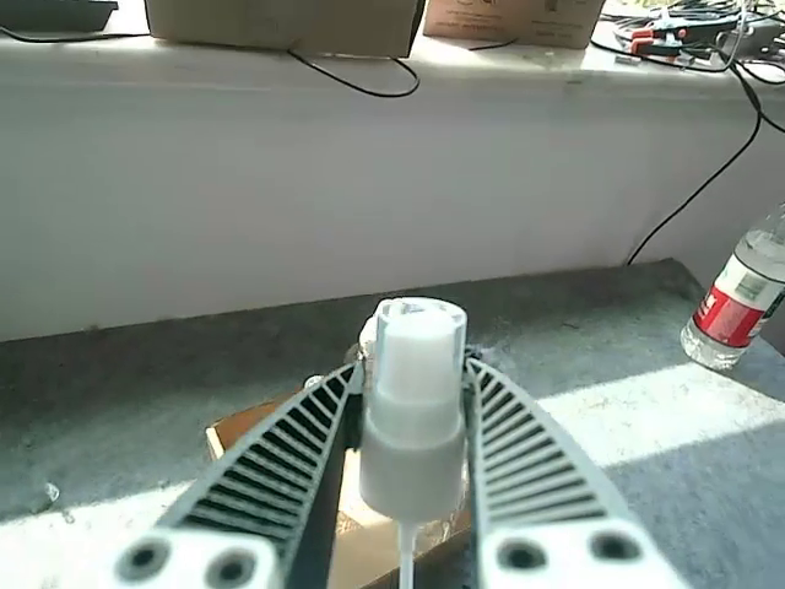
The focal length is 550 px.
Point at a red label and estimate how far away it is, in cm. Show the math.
Pixel: (726, 319)
Opposite edges: (716, 339), (736, 300)
Apparent size = √((736 - 716)² + (339 - 300)²) = 44 px
Physical size ≈ 4.7 cm
Distance = focal length × physical size / apparent size = 550 × 4.7 / 44 = 58.8 cm
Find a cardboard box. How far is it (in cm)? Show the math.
Pixel: (350, 27)
Opposite edges: (150, 28), (417, 28)
Apparent size = 417 - 150 = 267 px
Physical size ≈ 18.3 cm
Distance = focal length × physical size / apparent size = 550 × 18.3 / 267 = 37.7 cm
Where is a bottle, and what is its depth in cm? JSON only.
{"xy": [745, 295], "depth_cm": 55.7}
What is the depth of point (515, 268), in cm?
68.5
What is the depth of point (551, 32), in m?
0.522
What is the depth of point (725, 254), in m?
0.812
